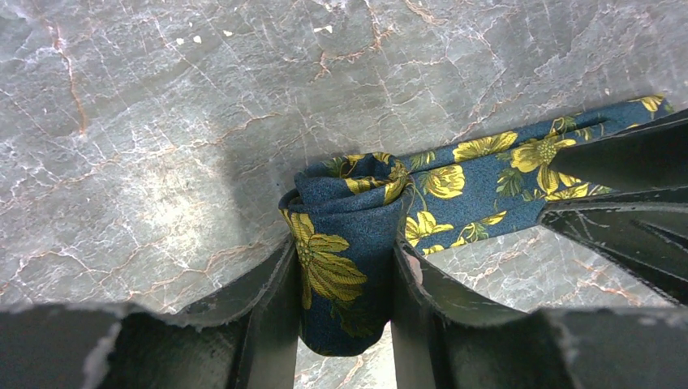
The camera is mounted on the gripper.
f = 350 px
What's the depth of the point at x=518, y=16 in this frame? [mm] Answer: Roughly 198 millimetres from the viewpoint.
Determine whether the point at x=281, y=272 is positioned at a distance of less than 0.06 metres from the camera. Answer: No
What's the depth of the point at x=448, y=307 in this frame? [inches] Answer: Maybe 3 inches.
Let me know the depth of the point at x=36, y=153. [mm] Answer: The point at x=36, y=153 sits about 144 millimetres away.
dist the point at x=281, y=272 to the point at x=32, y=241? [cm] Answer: Close to 13 centimetres.
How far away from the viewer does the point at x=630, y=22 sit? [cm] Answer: 22 centimetres from the camera.
